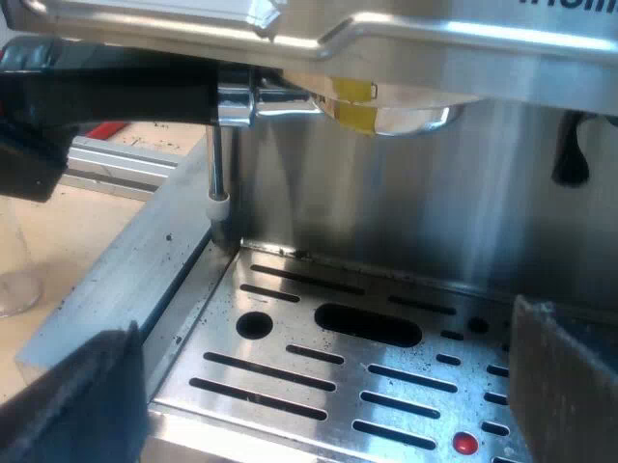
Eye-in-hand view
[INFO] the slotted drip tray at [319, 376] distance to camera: 28.3 cm
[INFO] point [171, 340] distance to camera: 30.0 cm
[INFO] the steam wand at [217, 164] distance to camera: 31.0 cm
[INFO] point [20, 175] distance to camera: 21.2 cm
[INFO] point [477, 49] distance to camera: 13.5 cm
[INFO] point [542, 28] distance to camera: 12.8 cm
